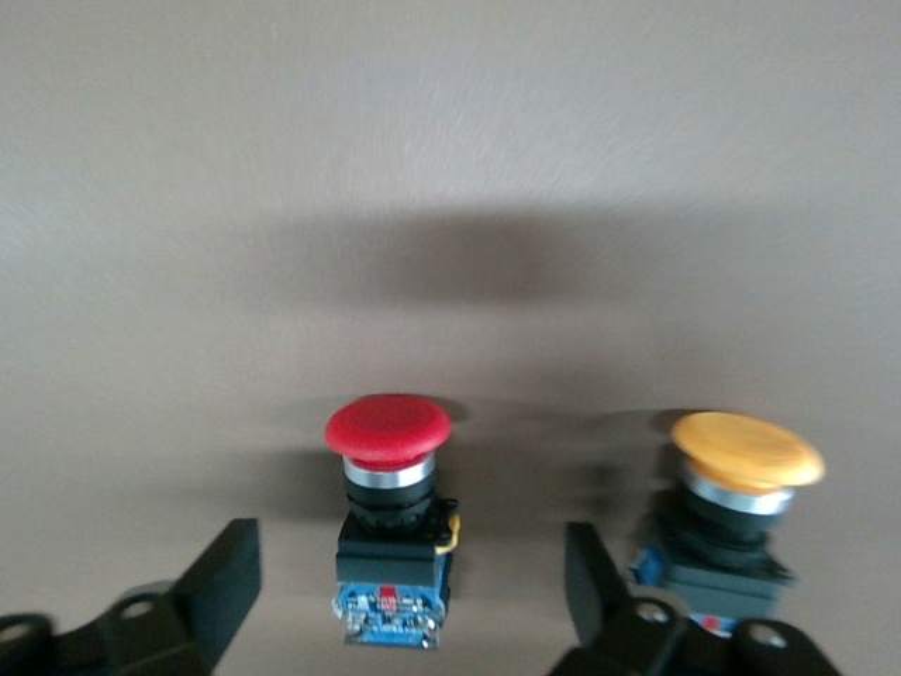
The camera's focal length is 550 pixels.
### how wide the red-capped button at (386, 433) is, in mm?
~38 millimeters

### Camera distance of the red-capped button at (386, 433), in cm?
~16.4 centimeters

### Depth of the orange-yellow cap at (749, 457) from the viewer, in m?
~0.155 meters

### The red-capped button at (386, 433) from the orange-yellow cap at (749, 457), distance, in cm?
~10.5 centimeters

